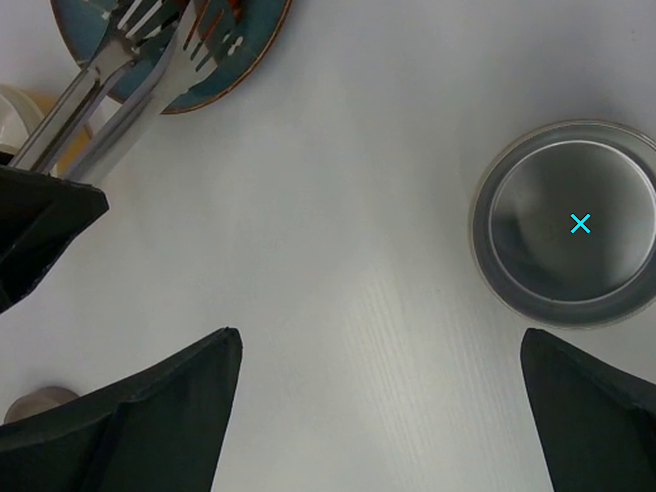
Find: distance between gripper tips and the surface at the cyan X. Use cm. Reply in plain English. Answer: Around 20.3 cm to the surface at the cyan X.
